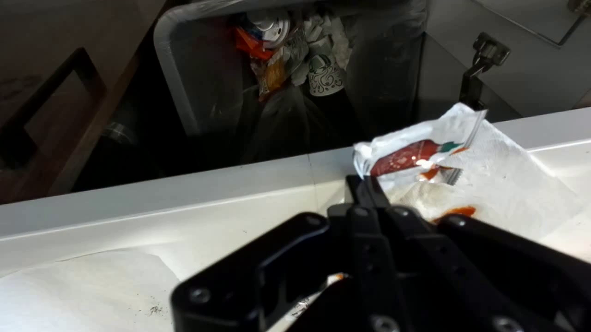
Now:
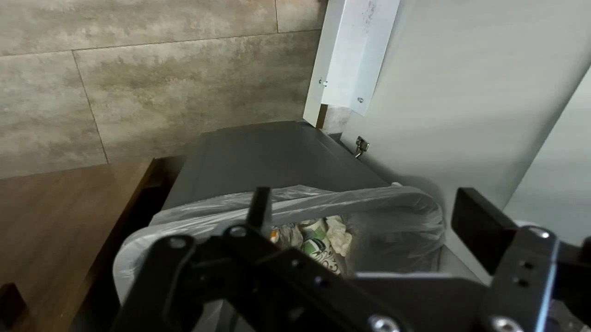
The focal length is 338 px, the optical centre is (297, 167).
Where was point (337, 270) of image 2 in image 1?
[342, 86]
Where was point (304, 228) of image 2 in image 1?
[312, 44]
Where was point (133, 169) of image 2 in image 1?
out of view
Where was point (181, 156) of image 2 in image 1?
out of view
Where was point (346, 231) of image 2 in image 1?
[349, 46]
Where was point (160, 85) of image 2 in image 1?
out of view
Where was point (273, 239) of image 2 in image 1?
[284, 51]
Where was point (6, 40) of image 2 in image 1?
out of view
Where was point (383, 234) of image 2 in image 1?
[376, 32]
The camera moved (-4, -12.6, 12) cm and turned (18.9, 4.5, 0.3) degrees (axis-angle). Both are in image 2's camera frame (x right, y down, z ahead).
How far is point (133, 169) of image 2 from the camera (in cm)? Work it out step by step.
Same point in image 1: out of view, so can't triangulate
Depth by eye ≈ 72.0 cm
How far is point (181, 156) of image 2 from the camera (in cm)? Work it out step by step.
Same point in image 1: out of view, so can't triangulate
Depth by eye ≈ 86.6 cm
